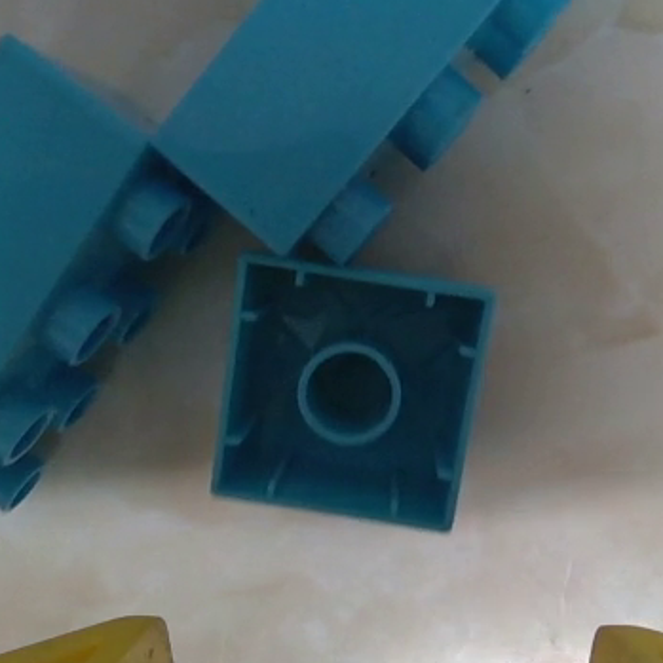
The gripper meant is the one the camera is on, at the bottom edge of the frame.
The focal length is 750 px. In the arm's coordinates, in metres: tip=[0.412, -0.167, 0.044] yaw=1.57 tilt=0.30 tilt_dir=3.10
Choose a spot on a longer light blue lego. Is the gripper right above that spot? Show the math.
Longer light blue lego: at (2, 274)
Spot straight below the gripper: (381, 568)
Gap right in the picture ≈ -0.043 m
Gap up in the picture ≈ 0.048 m
Picture right, in the arm's axes = (cos(yaw), sin(yaw)) = (cos(1.57), sin(1.57)) = (0.001, 1.000)
Picture up, in the arm's axes = (-sin(yaw), cos(yaw)) = (-1.000, 0.001)
Move = gap right × picture right + gap up × picture up = -0.043 × (0.001, 1.000) + 0.048 × (-1.000, 0.001) = (-0.048, -0.043) m
Goal = tip + move = (0.412, -0.167) + (-0.048, -0.043) = (0.364, -0.210) m
Length of the move = √((-0.048)² + (-0.043)²) = 0.064 m
Lined up (within 0.02 m)? 0.064 ≥ 0.02, so no
